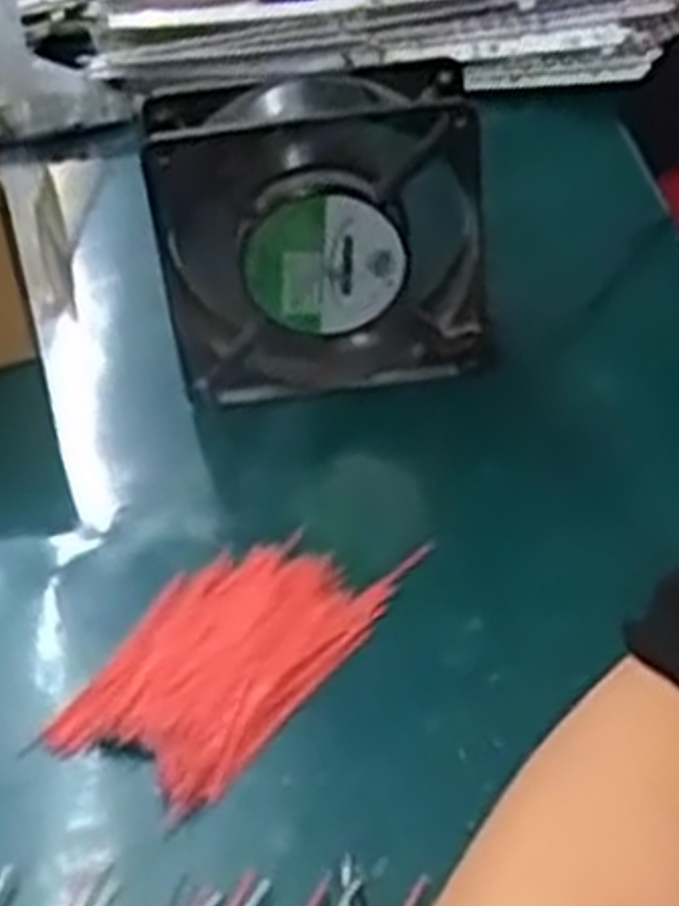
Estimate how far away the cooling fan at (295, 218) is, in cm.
58.5
